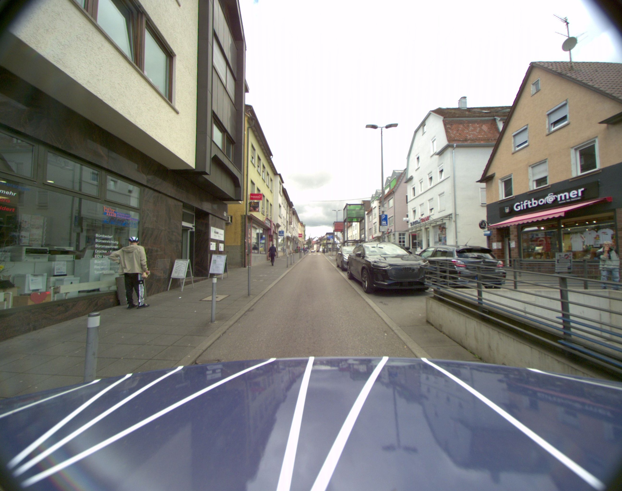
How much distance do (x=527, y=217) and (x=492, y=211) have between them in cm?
318

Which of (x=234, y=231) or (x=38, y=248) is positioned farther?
(x=234, y=231)

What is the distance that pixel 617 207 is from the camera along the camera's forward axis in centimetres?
886

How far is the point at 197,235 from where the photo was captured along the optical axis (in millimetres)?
9674

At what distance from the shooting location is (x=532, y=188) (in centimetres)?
1239

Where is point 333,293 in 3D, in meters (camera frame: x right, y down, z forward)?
(0.75, 1.60, 7.65)

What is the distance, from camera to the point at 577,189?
397 inches

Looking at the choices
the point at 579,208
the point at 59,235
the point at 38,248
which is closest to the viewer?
the point at 38,248

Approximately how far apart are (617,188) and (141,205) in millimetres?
17276

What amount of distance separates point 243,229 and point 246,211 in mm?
1244

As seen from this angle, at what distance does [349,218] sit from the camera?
2095 centimetres

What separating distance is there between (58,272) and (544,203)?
19343mm

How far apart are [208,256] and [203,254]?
0.26 m

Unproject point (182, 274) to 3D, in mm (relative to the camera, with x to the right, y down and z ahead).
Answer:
(-4202, 865, 7092)

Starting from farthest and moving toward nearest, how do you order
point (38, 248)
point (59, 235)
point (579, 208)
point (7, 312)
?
1. point (579, 208)
2. point (59, 235)
3. point (38, 248)
4. point (7, 312)

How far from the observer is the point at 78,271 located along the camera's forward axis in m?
5.15

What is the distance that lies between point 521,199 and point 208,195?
17.4 meters

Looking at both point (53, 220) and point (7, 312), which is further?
point (53, 220)

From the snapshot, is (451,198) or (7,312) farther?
(451,198)

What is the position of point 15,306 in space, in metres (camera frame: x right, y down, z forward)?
(-5.66, 1.11, 4.17)

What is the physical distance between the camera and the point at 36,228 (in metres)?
5.22

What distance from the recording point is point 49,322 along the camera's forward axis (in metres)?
3.88

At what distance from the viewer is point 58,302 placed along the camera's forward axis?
15.0 feet
